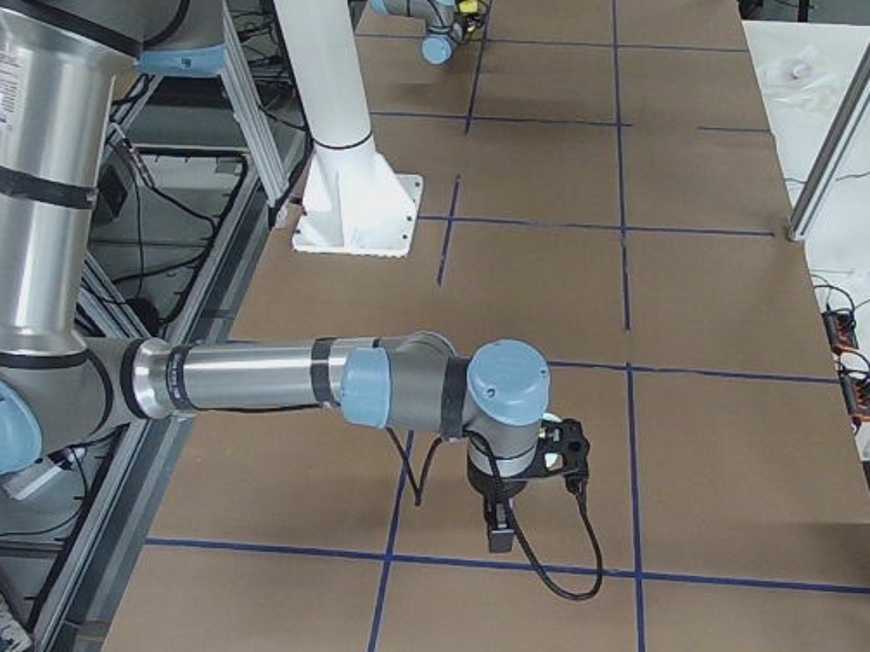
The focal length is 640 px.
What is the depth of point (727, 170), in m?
1.588
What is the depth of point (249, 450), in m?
1.133
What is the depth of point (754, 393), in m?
1.212
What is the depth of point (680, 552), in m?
1.031
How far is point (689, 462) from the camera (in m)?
1.119
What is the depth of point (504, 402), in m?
0.563
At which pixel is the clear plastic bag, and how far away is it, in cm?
(801, 82), 195.2 cm
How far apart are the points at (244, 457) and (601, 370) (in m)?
0.670
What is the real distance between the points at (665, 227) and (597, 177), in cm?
22.8
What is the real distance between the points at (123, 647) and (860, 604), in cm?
111.1
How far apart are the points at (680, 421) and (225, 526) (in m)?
0.809
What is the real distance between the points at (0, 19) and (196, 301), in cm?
194.5
